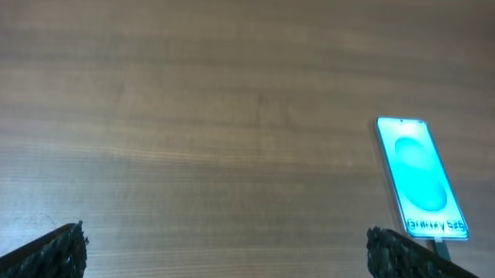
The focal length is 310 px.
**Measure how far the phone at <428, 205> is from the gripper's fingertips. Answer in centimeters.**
31.7 cm.

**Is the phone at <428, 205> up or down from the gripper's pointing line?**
Down.

